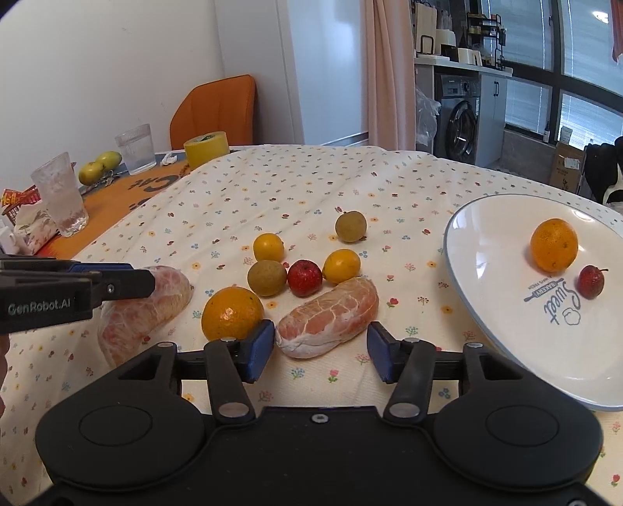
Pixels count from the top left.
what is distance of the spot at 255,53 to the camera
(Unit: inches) 33.3
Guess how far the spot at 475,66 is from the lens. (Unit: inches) 50.9
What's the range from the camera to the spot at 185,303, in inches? 7.7
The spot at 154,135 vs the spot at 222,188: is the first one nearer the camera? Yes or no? No
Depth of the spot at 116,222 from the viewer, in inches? 13.5
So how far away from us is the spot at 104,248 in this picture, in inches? 11.0
